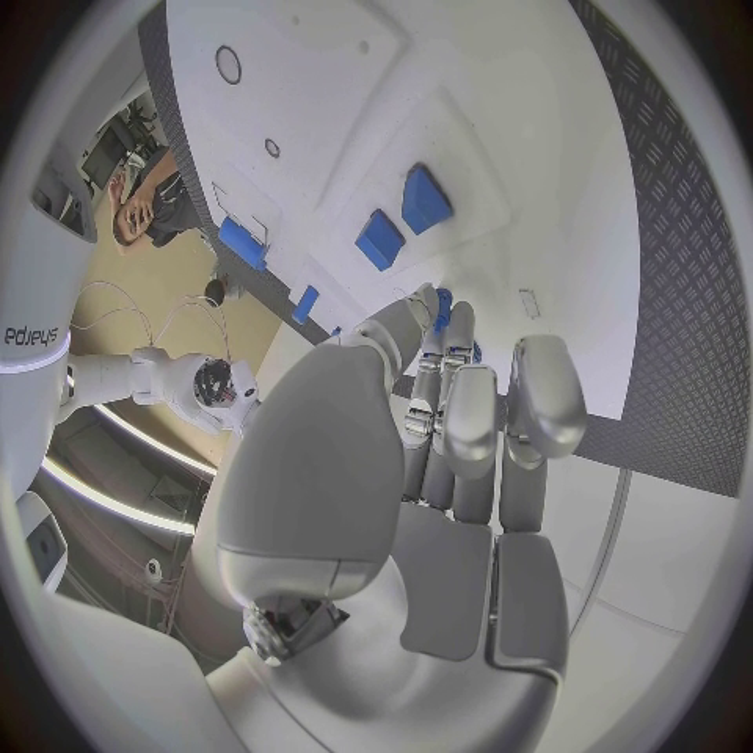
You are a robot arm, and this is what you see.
Measured from the camera, the small blue block at (380, 239) is 105 mm away.
From the image, the width of the small blue block at (380, 239) is estimated at 22 mm.
